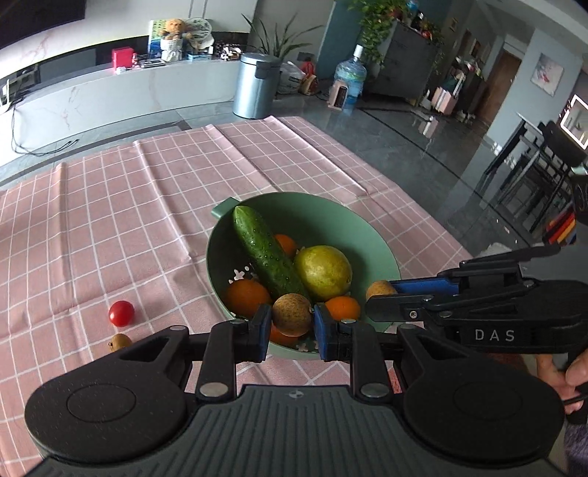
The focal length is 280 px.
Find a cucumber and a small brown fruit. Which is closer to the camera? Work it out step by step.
Cucumber: pixel (276, 272), depth: about 27.4 cm
Small brown fruit: pixel (290, 310), depth: about 14.7 cm
Depths: 14.7 < 27.4
Answer: small brown fruit
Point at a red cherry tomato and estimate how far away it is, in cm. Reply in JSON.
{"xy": [121, 312], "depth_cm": 23.5}
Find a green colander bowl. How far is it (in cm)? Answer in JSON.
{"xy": [311, 219], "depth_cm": 34.6}
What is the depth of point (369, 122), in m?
2.060
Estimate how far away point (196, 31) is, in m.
1.299
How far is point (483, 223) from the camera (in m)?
1.536
